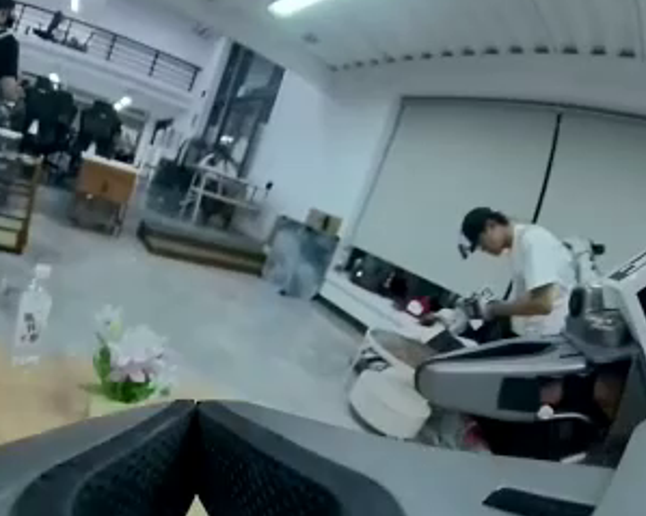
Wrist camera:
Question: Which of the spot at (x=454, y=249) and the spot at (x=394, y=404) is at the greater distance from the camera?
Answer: The spot at (x=454, y=249)

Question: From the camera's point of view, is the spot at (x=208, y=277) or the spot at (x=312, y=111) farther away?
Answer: The spot at (x=312, y=111)

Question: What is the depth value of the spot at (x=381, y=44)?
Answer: 328 cm

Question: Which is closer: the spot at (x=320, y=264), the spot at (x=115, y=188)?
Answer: The spot at (x=115, y=188)

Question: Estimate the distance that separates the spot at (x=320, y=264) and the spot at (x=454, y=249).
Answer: 138 cm

